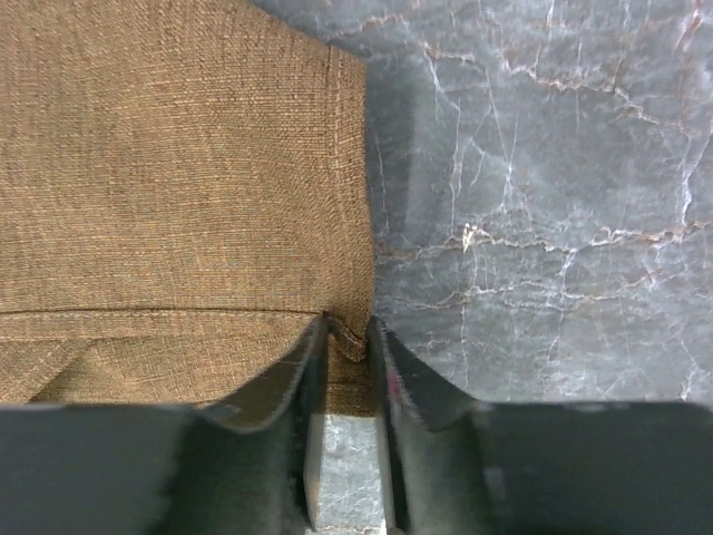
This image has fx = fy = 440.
How much more must the gripper move forward for its fingers to be level with the brown cloth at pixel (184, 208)? [millimetres] Answer in a sentence.
=> Ignoring sideways offset, the brown cloth is ahead of the fingertips along the tool axis by 26 millimeters.
The brown cloth sits on which side of the fingers, left or right? Answer in a sentence.
=> With respect to the fingers, the brown cloth is located on the left.
